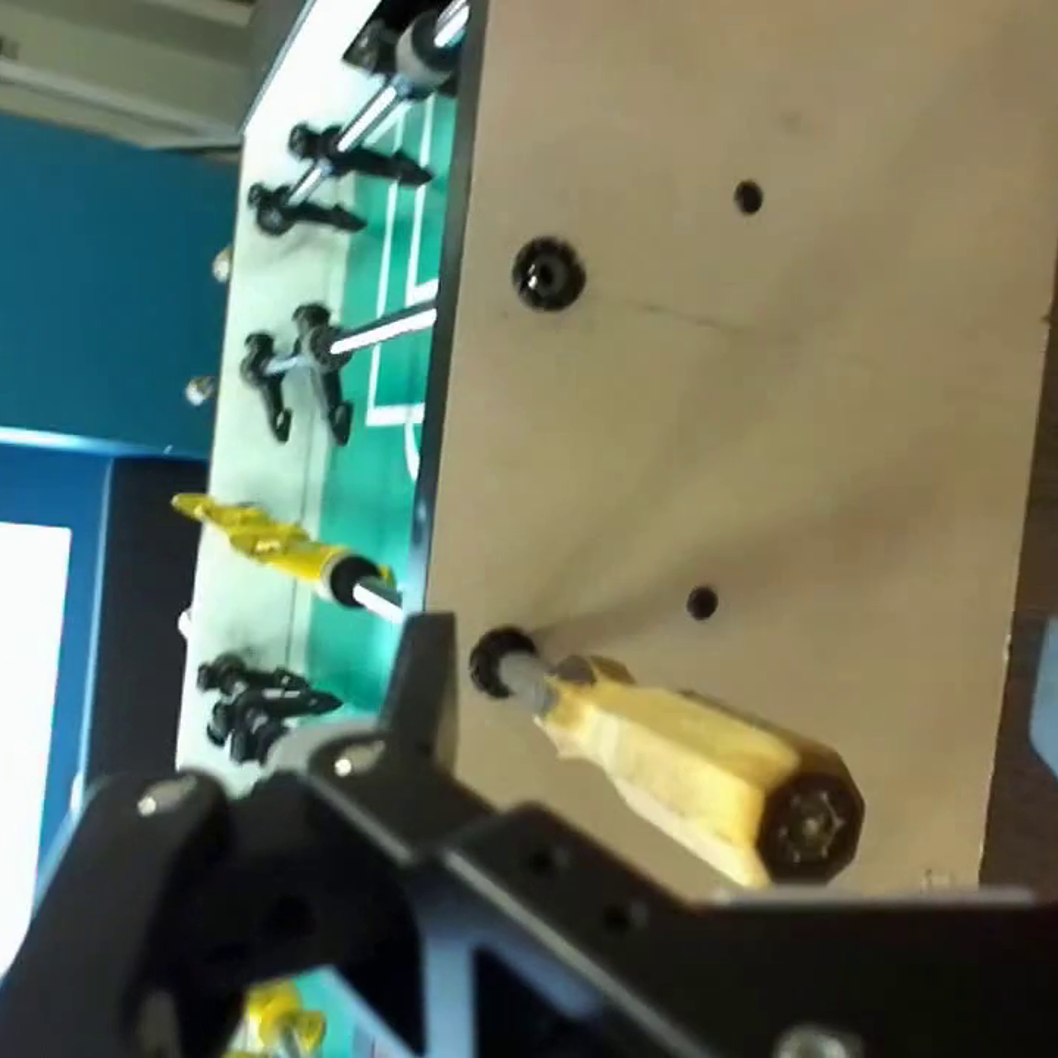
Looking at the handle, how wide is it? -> 3.5 cm
